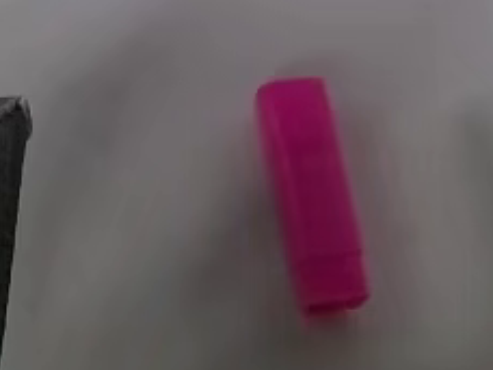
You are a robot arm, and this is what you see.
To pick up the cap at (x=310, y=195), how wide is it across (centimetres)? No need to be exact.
1 cm or so.

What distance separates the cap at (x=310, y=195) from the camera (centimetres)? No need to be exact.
It's about 12 cm away.

